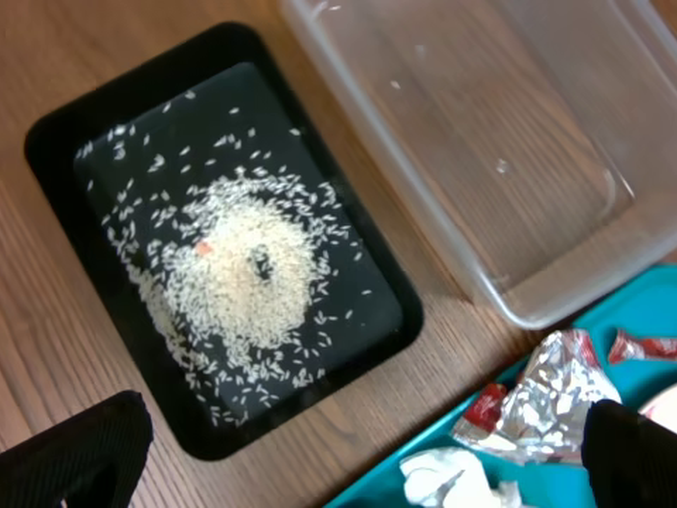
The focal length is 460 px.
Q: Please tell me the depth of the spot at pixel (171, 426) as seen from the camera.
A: 30.4 cm
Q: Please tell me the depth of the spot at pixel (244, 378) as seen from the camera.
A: 34.5 cm
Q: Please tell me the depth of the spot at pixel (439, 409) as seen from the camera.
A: 34.0 cm
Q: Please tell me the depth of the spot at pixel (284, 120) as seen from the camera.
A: 36.8 cm
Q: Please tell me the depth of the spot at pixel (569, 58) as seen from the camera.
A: 35.0 cm
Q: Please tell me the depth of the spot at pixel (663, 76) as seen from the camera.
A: 27.9 cm
